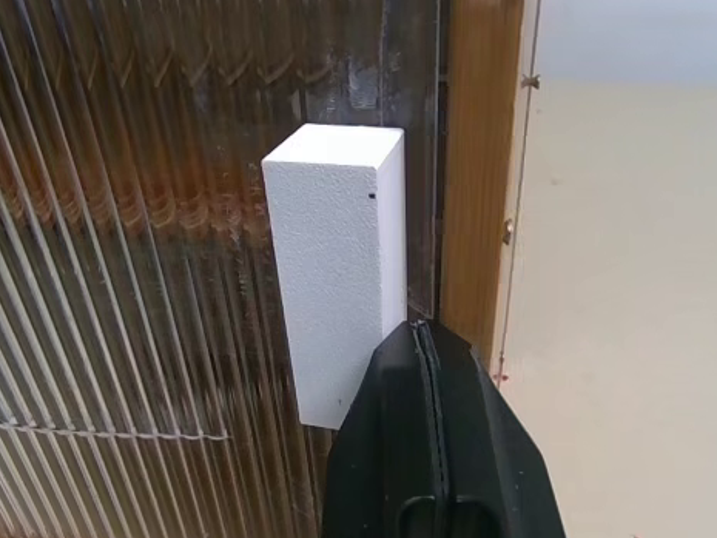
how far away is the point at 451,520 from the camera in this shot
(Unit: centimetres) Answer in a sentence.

Seen from the camera, the point at 451,520 lies at a depth of 6.7 cm.

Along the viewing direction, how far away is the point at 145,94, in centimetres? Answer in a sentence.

Seen from the camera, the point at 145,94 lies at a depth of 10.5 cm.

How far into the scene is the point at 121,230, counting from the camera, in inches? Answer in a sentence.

From where the picture was taken, the point at 121,230 is about 4.7 in away.

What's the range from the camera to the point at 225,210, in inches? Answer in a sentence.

The point at 225,210 lies at roughly 4.4 in from the camera.

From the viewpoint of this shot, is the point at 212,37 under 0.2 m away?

yes

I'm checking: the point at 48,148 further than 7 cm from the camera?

yes

